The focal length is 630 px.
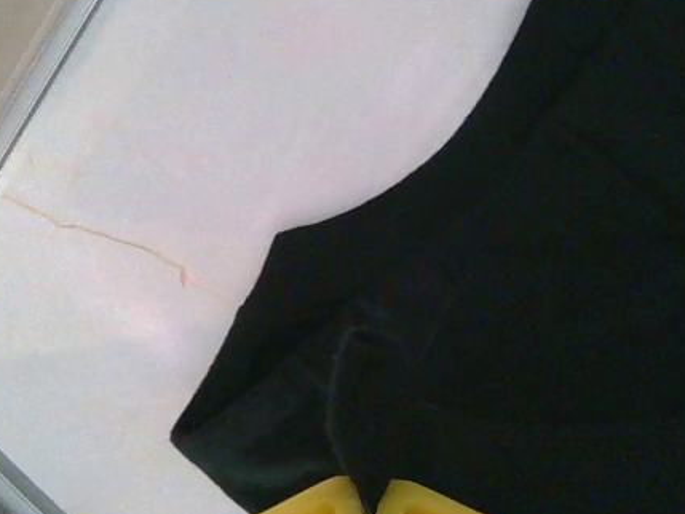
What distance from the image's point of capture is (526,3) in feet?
0.65

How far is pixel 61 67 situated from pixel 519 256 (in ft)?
0.61

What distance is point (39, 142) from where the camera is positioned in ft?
0.82

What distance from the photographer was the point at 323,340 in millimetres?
204

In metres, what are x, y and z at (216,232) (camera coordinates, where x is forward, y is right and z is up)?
(0.225, -0.045, 0.009)

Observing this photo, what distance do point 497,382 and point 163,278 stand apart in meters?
0.12

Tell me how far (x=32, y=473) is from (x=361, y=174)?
0.565 feet

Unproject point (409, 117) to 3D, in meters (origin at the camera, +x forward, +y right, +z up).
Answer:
(0.207, 0.022, 0.046)

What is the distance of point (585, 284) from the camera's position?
7.30 inches

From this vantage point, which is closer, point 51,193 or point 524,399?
point 524,399

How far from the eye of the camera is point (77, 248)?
0.24m

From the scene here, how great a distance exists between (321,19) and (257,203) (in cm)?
6.6

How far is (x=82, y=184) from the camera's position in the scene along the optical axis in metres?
0.24

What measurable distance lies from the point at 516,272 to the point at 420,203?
0.04m

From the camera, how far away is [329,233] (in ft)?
0.69

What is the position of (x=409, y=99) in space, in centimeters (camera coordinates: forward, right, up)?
(20.8, 2.2, 5.1)

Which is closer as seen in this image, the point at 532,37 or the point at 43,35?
the point at 532,37

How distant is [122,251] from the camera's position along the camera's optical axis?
235mm

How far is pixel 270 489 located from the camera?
0.20 m

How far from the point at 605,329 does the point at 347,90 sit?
113mm
